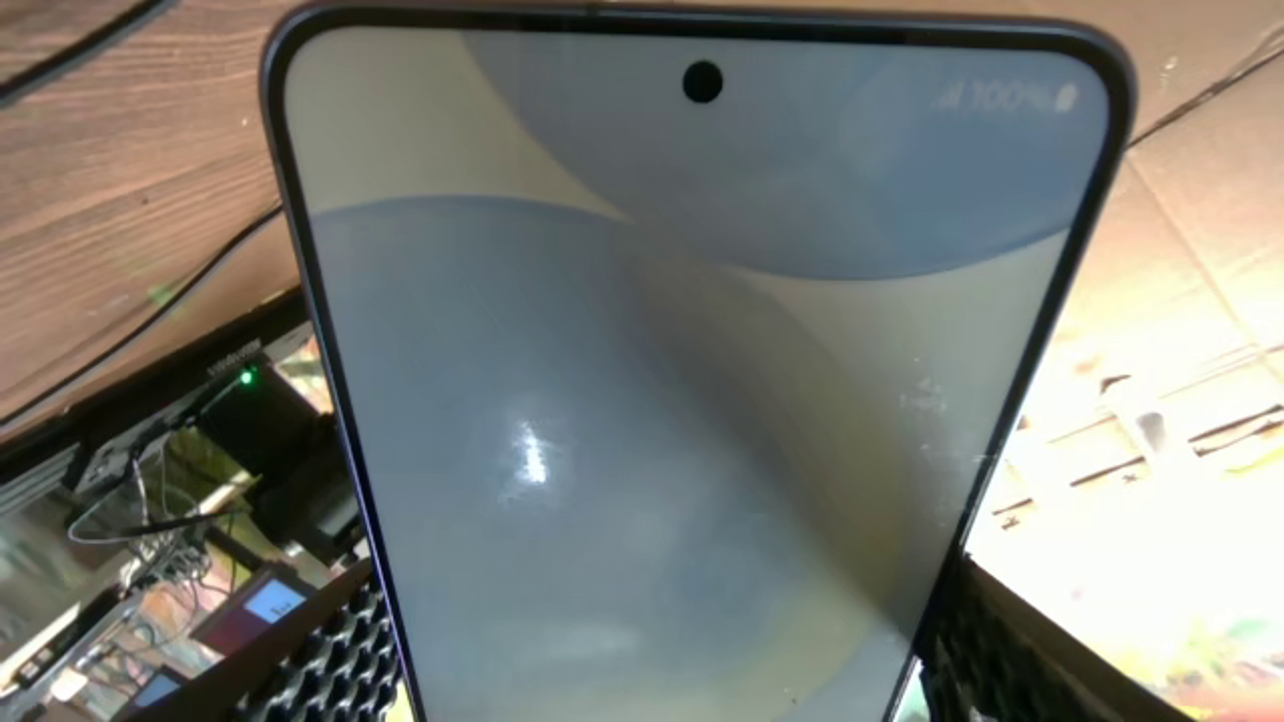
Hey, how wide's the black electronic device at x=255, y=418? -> 0.071 metres.
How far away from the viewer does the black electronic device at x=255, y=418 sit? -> 0.433 metres.
